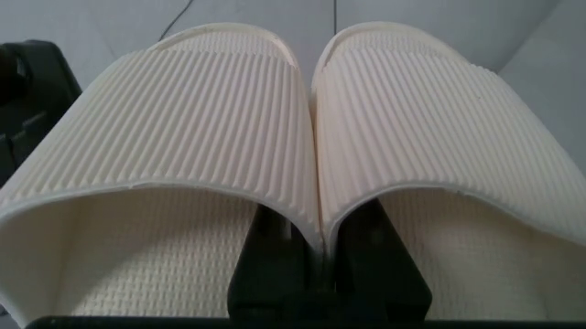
Along the camera's viewing axis, the surface at x=445, y=30 is 27.5 centimeters out.
